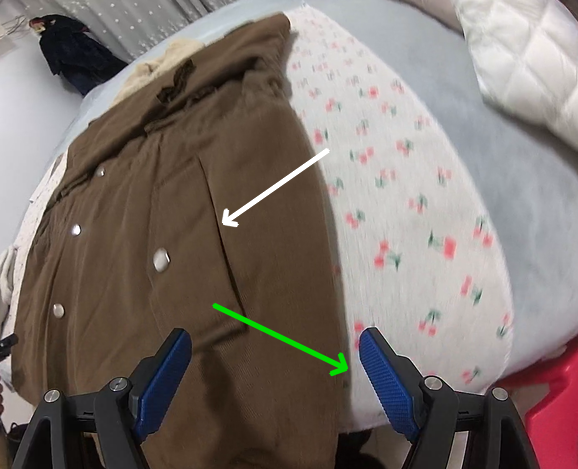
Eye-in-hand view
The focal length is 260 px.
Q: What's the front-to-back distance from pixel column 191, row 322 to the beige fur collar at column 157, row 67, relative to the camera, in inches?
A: The beige fur collar at column 157, row 67 is farther by 12.3 inches.
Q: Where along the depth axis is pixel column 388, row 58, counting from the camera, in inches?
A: It's 10.1 inches away.
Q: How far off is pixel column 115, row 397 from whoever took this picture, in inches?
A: The depth is 2.1 inches.
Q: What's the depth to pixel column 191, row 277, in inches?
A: Its depth is about 6.1 inches.
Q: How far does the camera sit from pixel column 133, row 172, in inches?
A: Looks like 10.4 inches.
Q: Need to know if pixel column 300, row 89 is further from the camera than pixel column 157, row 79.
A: Nope.
